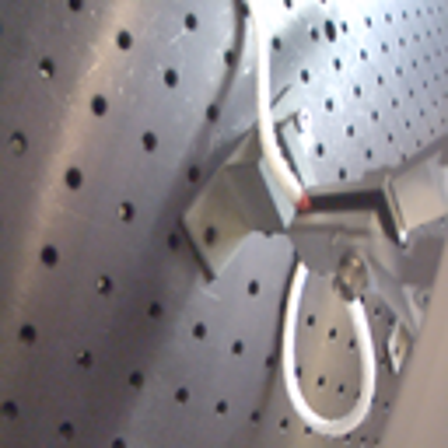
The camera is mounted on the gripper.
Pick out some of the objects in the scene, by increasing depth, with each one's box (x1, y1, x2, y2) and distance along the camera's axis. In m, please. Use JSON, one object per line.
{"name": "white cable", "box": [248, 0, 308, 206], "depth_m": 0.139}
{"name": "metal bracket", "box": [182, 133, 294, 276], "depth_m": 0.170}
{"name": "metal bracket", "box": [385, 322, 410, 374], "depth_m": 0.275}

